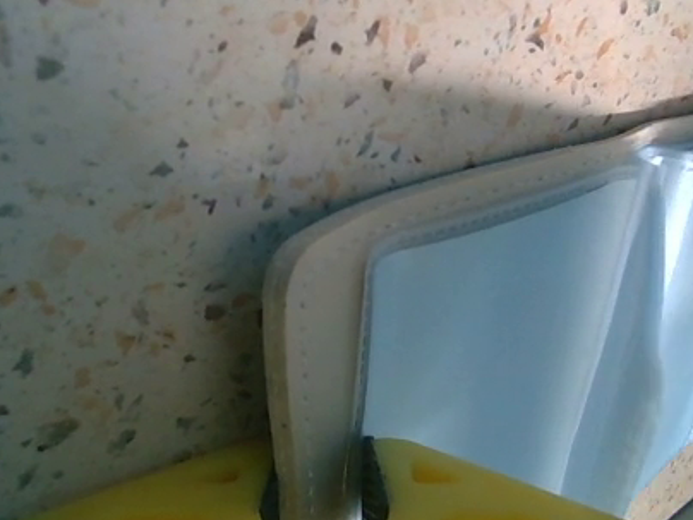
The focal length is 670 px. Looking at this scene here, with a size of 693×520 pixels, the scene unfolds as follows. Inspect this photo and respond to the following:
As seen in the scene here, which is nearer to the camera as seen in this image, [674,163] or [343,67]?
[343,67]

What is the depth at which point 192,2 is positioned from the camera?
59 mm

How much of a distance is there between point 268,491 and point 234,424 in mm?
12

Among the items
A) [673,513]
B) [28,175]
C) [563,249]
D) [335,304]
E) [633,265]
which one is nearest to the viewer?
[28,175]

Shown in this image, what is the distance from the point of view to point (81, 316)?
0.065 meters

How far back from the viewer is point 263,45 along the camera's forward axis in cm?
6.5

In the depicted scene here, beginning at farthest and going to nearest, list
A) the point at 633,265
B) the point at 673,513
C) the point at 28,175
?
the point at 673,513 > the point at 633,265 > the point at 28,175

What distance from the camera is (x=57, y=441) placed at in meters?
0.069

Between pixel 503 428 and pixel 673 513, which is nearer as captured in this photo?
pixel 503 428

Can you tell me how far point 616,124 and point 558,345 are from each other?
4.0 centimetres

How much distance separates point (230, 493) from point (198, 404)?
0.012 metres

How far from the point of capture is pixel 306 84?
7.0 centimetres

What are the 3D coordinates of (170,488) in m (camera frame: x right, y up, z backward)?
(-0.019, -0.025, -0.074)

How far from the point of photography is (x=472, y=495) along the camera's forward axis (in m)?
0.074

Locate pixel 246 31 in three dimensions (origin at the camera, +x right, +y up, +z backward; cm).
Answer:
(-1.0, 2.2, -6.3)

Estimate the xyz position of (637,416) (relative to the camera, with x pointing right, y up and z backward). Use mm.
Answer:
(67, -36, -158)

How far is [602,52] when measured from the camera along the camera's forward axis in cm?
10.3

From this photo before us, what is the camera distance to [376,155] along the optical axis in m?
0.081

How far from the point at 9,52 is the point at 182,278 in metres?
0.029

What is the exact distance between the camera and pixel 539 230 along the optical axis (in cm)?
10.1

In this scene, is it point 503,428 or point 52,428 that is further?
point 503,428
